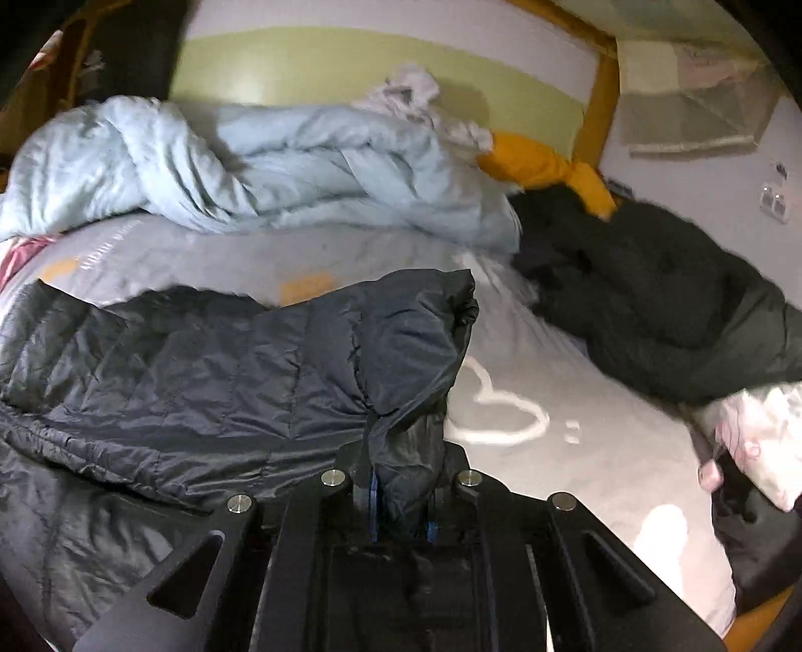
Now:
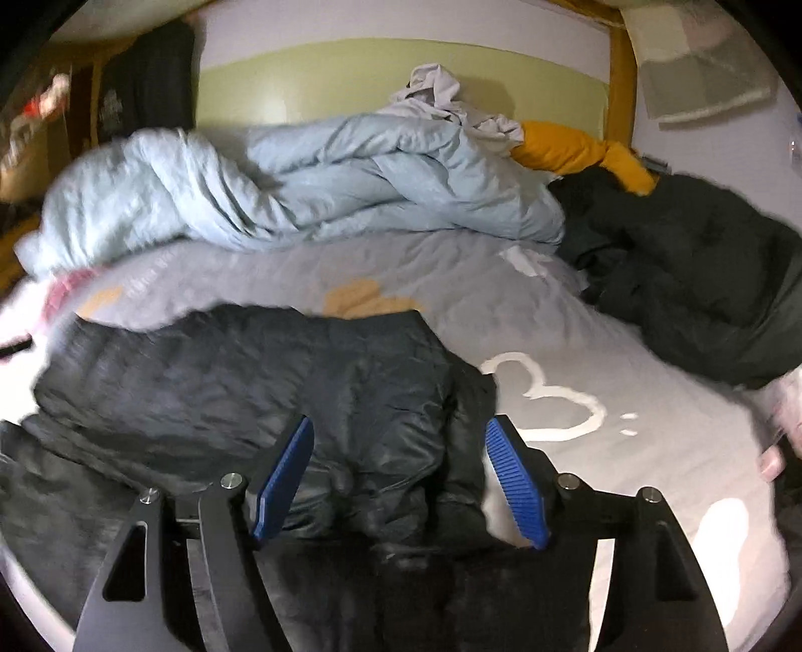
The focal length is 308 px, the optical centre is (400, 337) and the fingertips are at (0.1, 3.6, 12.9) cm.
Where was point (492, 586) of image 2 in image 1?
[454, 574]
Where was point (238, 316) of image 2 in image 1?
[196, 300]
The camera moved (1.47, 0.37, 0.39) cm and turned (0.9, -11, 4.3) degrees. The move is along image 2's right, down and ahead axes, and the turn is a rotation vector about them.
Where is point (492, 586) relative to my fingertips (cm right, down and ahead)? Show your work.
In image 1: (454, 574)
Lens distortion: too large to triangulate
Depth by eye: about 10.3 cm
Right of the camera: about 4.3 cm
Down from the camera: about 11.5 cm
From the fingertips = (right, down, depth) - fingertips = (4.3, 11.5, 10.3) - (0.1, 3.6, 12.9) = (4.2, 7.9, -2.6) cm
Between the fingers? no
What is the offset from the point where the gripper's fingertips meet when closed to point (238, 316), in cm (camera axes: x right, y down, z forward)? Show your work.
In image 1: (196, 300)
Lens distortion: too large to triangulate
Depth by eye: about 31.2 cm
Right of the camera: about -18.2 cm
Down from the camera: about -2.4 cm
From the fingertips = (right, down, depth) - fingertips = (-18.2, -2.4, 31.2) - (0.1, 3.6, 12.9) = (-18.3, -6.0, 18.3) cm
Between the fingers? no
